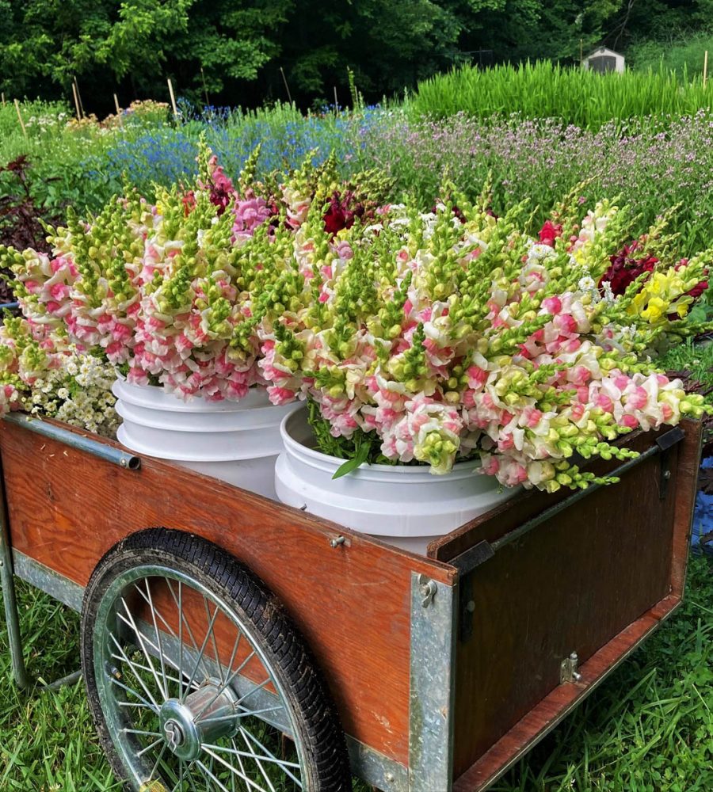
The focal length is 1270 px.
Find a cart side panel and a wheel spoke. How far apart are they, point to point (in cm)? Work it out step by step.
Cart side panel: at (565, 602), depth ~ 164.5 cm
Wheel spoke: at (157, 636), depth ~ 176.7 cm
Offset across the image ~ 55.3 cm
Depth offset = 176.7 - 164.5 = 12.2 cm
Straight-line distance = sqrt(offset across the image**2 + depth offset**2) = sqrt(55.3**2 + 12.2**2) = 56.6 cm
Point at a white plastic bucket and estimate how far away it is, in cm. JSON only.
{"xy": [382, 492], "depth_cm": 153.9}
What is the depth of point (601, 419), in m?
1.397
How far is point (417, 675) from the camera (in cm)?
144.1
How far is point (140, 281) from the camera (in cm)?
166.3
